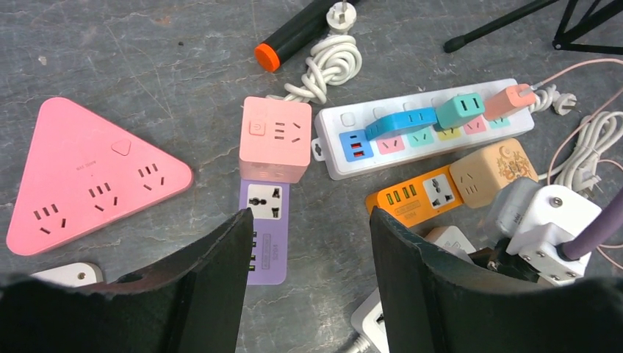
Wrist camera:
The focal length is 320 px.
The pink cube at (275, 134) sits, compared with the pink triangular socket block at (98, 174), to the right in the photo.
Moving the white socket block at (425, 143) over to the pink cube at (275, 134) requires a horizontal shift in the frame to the left.
